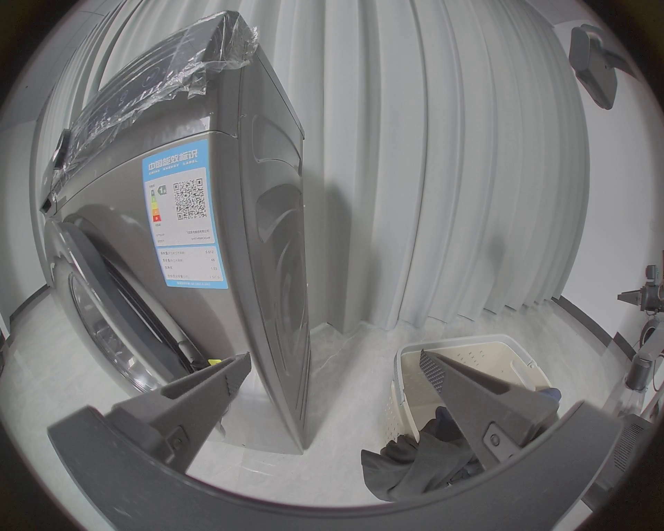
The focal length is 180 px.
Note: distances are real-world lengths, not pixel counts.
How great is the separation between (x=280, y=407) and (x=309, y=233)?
0.566m

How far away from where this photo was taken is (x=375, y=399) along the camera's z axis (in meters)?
0.553

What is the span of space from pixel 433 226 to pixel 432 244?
0.077 m

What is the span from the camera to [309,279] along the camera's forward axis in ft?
2.473

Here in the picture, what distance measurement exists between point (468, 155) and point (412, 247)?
0.505m

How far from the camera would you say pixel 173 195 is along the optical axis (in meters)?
0.097

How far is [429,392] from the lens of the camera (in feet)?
1.526

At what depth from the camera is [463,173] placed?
2.087 ft

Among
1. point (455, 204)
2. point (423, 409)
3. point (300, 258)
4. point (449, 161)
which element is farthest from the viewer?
point (455, 204)

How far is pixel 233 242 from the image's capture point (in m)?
0.123

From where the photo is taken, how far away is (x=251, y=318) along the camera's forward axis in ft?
0.495

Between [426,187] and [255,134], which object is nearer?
[255,134]

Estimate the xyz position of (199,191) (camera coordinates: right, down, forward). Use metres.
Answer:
(-0.087, -0.049, 0.098)

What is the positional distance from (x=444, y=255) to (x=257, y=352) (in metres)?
0.797

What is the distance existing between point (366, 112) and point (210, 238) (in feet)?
2.193

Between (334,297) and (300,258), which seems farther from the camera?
(334,297)

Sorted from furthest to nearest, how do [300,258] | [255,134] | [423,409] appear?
[423,409] → [300,258] → [255,134]

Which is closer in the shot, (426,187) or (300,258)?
(300,258)

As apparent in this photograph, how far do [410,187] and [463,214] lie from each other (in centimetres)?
33.0

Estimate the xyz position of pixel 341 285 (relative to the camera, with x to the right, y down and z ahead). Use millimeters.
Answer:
(42, 88, 768)

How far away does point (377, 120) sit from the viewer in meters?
0.553

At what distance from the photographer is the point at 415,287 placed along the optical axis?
0.828 meters

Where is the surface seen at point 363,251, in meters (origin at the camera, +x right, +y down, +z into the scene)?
(0.135, -0.055, 0.737)
